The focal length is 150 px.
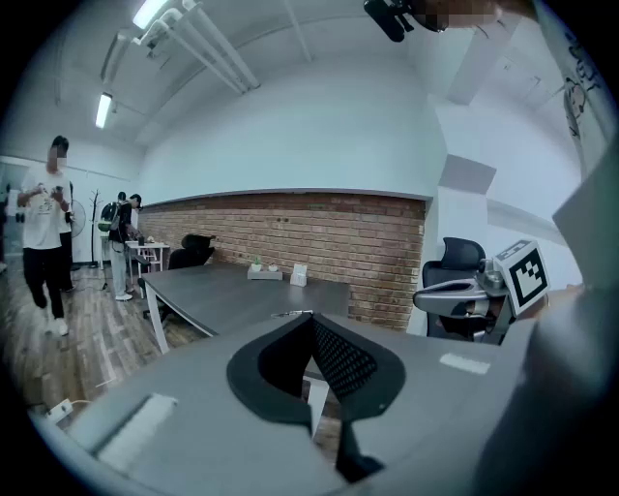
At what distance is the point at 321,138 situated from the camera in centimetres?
93.0

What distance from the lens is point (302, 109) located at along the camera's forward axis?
95.8 cm

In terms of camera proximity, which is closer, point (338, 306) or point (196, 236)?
point (338, 306)

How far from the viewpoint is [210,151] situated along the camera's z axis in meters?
1.244

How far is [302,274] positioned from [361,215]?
58.7cm

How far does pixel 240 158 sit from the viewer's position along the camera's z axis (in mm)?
1127

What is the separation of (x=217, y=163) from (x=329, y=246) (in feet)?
4.532

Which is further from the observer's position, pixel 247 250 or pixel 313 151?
pixel 247 250

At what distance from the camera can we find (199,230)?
1474 millimetres

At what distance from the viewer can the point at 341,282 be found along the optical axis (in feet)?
3.477

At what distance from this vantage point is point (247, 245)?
1277 millimetres

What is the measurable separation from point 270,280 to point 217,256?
85.0 centimetres

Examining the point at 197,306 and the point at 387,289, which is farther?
the point at 387,289

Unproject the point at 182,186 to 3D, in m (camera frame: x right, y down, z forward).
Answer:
(-1.618, -0.746, 1.403)

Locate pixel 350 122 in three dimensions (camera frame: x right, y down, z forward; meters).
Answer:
(0.285, -0.908, 0.868)

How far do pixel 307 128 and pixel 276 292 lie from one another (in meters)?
1.192

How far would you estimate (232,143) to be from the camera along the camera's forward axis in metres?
1.153
